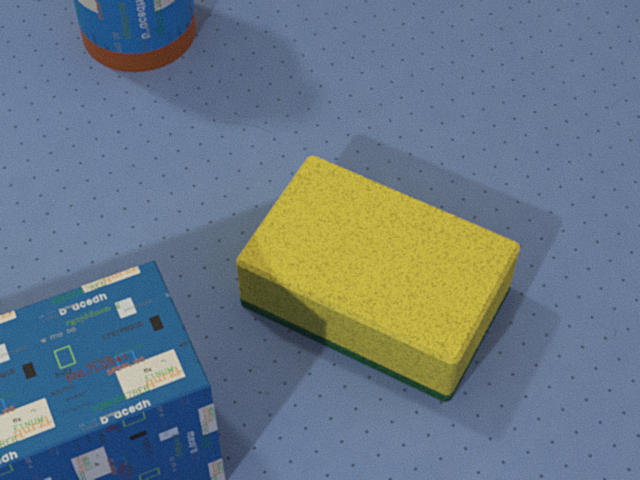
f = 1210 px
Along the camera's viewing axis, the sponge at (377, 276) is 54.3 cm out.
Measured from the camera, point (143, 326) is 46.7 cm away.
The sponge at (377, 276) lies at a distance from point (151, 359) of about 12.7 cm.
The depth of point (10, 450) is 43.7 cm.
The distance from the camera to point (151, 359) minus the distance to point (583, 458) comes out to -7.7 cm.
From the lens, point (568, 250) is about 59.8 cm away.
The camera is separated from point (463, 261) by 54.8 cm.
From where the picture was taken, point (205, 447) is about 49.2 cm away.
